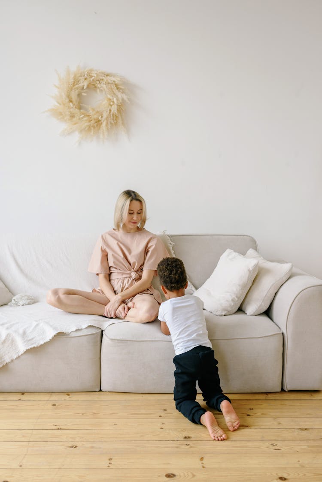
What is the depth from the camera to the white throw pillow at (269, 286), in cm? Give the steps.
Edge pixels: (251, 248), (251, 315)
Actual span parallel to the image plane ≈ 35.0 cm
Apparent span = 315 − 248 = 67 px
Focal length ≈ 410 px
Distance from the camera = focal length × actual span ÷ apparent span = 410 × 35.0 ÷ 67 = 214.2 cm
